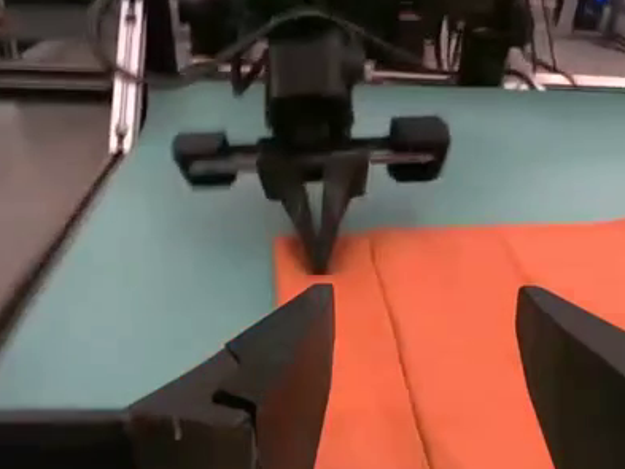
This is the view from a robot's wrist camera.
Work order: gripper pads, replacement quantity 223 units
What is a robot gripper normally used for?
It is normally used for grasping, holding and moving objects.
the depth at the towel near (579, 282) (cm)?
approximately 34.1 centimeters
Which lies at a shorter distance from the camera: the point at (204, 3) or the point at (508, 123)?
the point at (204, 3)
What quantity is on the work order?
The work order lists 223 units.
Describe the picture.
A black robot arm with a gripper reaches down to an orange cloth lying on a pale blue-green table, with dark gripper fingers in the foreground.
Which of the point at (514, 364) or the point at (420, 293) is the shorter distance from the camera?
the point at (514, 364)
